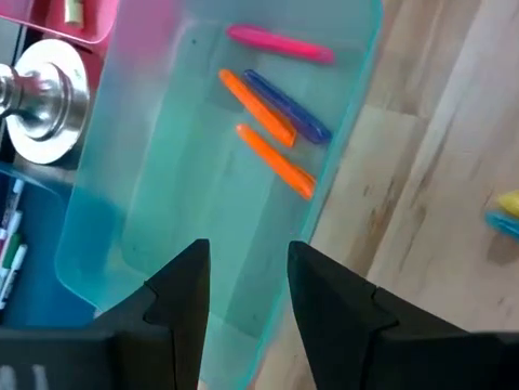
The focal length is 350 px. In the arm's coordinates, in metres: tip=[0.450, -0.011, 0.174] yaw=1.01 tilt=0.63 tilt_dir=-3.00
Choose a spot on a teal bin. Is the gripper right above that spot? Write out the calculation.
Teal bin: pixel (198, 195)
Spot straight below the gripper: (333, 247)
Offset right in the image ≈ -0.110 m
Offset up in the image ≈ 0.044 m
Image right, in the arm's axes = (cos(yaw), sin(yaw)) = (cos(1.01), sin(1.01)) = (0.532, 0.847)
Image up, in the arm's axes = (-sin(yaw), cos(yaw)) = (-0.847, 0.532)
Move = offset right × image right + offset up × image up = -0.110 × (0.532, 0.847) + 0.044 × (-0.847, 0.532) = (-0.096, -0.070) m
Target = tip + move = (0.450, -0.011) + (-0.096, -0.070) = (0.354, -0.081) m
Length of the move = √((-0.096)² + (-0.070)²) = 0.119 m
Lined up (within 0.02 m)? 0.119 ≥ 0.02, so no
